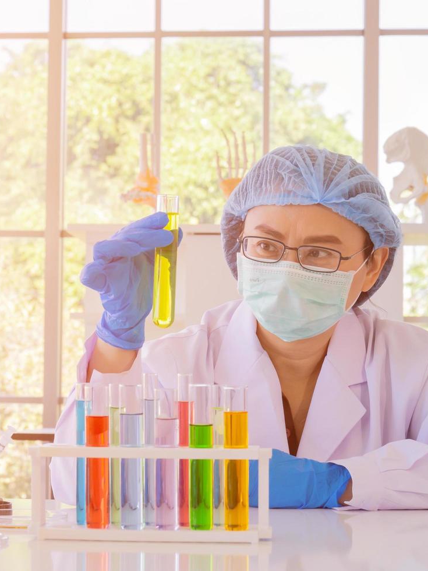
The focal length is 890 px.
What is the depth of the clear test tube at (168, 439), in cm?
107.2
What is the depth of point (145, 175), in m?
3.13
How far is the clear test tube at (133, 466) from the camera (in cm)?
106.5
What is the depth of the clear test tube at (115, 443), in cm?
106.8
